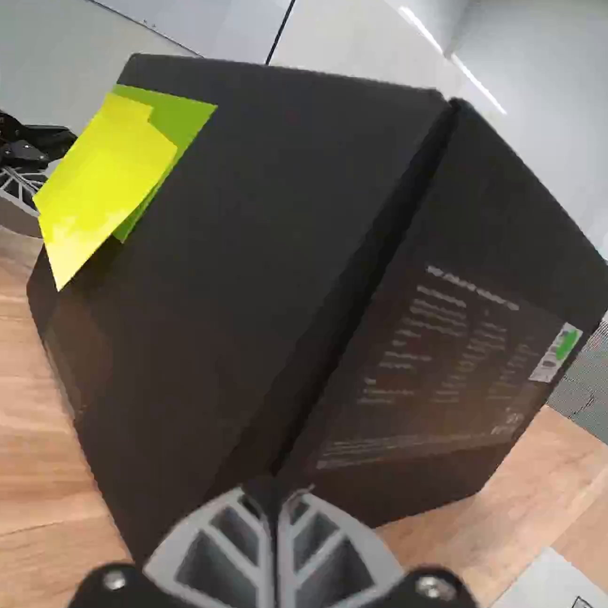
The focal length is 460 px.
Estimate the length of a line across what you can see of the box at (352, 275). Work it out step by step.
Real size ≈ 25.7 cm
Opposite edges: (36, 323), (586, 240)
Apparent size = √((586 - 36)² + (323 - 240)²) = 556 px
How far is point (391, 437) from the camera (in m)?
0.164
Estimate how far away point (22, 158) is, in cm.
28.8
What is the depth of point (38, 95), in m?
1.572
